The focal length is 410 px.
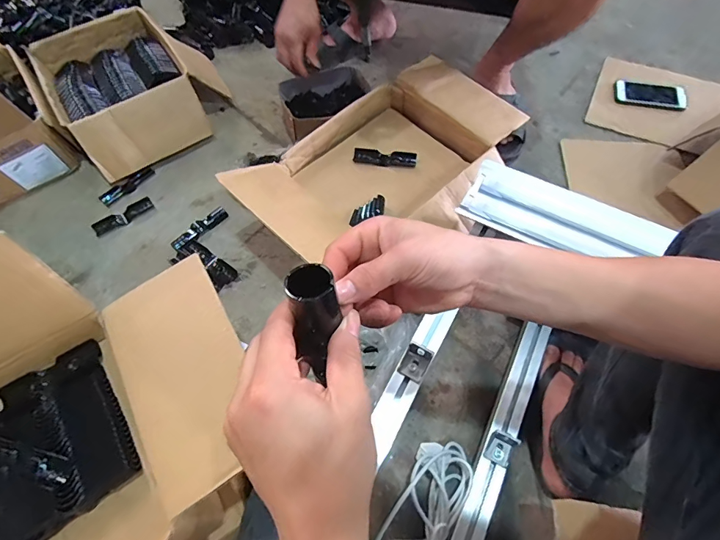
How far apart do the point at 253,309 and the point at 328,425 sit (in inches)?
24.43

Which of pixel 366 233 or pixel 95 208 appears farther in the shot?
pixel 95 208

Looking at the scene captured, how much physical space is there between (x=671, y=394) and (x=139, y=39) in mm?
1353

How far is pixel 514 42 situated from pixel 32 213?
111.9 cm

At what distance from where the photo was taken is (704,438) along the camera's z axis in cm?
36.6

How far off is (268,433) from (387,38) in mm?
1199

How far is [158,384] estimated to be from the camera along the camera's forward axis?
45.3 centimetres

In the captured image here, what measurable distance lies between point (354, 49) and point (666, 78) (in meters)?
0.808

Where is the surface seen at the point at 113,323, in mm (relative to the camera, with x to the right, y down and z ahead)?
(-288, 62, 480)

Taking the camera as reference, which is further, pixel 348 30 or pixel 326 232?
pixel 348 30

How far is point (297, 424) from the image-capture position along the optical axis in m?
0.206

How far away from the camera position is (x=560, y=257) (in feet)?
1.013

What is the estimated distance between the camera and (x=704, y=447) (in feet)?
1.195

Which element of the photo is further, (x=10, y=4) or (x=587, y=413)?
(x=10, y=4)

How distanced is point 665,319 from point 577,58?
110.4cm

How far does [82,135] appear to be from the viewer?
0.878 meters

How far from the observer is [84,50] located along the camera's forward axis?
1.079 m

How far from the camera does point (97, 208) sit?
3.040 feet

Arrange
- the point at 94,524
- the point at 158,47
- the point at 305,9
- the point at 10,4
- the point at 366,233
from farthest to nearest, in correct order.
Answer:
1. the point at 10,4
2. the point at 158,47
3. the point at 305,9
4. the point at 94,524
5. the point at 366,233

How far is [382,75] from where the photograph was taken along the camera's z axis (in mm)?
1150

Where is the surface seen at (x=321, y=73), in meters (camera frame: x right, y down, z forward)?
(-0.094, -0.486, 1.017)

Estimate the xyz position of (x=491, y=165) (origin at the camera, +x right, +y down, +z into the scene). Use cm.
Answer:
(21.3, -16.9, 66.5)

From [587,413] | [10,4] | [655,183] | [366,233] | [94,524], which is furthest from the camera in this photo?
[10,4]
